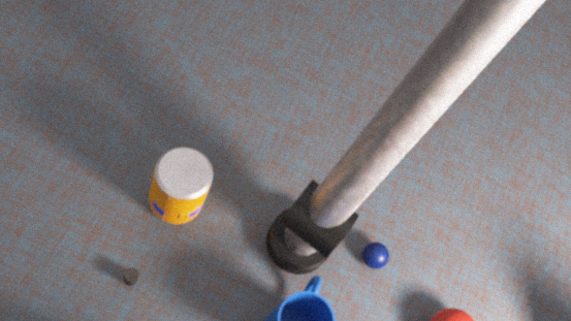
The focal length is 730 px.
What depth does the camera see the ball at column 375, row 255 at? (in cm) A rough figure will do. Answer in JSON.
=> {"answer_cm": 105}
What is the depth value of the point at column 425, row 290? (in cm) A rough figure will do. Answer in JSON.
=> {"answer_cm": 109}
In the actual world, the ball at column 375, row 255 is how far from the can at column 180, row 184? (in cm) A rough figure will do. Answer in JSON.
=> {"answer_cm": 30}
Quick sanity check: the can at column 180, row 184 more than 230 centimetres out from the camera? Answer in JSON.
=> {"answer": false}
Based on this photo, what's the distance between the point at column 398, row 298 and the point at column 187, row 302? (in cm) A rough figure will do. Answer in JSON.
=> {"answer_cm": 31}
